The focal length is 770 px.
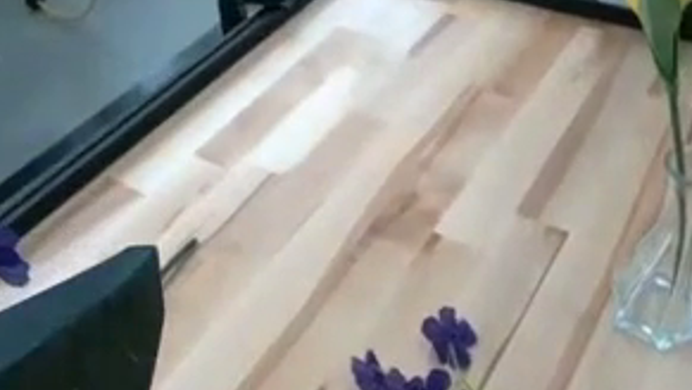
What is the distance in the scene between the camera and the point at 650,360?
46.8cm

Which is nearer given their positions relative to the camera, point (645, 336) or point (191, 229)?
point (645, 336)

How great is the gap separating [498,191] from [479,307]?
111 mm

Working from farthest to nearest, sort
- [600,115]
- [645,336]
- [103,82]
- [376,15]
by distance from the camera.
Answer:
1. [103,82]
2. [376,15]
3. [600,115]
4. [645,336]

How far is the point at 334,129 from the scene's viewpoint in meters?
0.656

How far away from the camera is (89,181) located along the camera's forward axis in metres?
0.635

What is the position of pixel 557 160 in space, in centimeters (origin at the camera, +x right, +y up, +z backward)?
(16.8, 2.8, -60.3)

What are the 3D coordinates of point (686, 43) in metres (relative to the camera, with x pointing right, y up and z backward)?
(0.318, 0.141, -0.700)

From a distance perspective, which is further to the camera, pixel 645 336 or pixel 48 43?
pixel 48 43

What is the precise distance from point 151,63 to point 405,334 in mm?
1960

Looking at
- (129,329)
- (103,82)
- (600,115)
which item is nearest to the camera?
(129,329)

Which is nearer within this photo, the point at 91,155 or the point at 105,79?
the point at 91,155

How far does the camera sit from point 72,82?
2.258 meters

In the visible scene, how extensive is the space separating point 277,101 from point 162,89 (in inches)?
4.10

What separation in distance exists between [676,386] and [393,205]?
0.231 m

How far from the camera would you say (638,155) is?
59.9 cm

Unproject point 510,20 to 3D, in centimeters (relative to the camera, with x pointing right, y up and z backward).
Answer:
(16.4, 17.5, -75.6)

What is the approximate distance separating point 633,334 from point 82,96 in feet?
6.530

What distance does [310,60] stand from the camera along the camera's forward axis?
734 millimetres

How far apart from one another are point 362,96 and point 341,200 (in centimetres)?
13.3

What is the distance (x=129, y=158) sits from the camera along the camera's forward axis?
2.146ft

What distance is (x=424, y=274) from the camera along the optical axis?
535 millimetres

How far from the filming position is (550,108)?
25.62 inches
